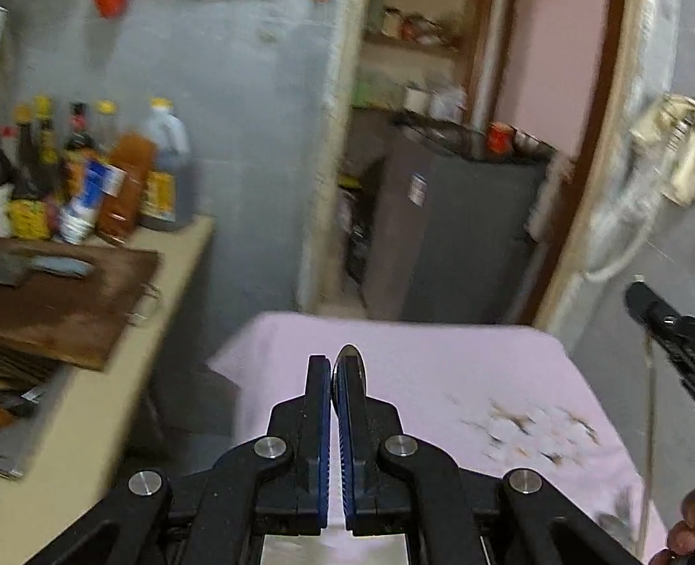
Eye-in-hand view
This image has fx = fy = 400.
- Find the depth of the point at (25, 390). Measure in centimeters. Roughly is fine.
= 35
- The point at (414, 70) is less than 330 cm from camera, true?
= yes
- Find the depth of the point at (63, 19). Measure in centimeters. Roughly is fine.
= 53
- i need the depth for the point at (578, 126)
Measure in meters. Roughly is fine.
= 1.14
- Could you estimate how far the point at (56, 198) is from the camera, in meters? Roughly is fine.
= 0.61
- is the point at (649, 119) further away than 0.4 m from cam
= yes
